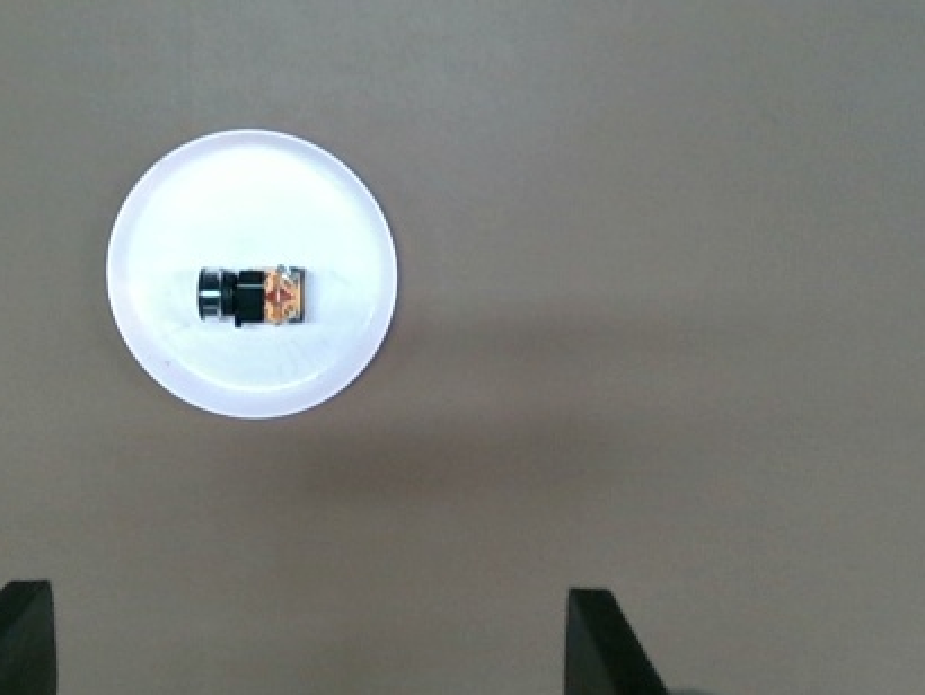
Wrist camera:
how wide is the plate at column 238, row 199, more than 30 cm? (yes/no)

no

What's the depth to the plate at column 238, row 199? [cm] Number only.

56.3

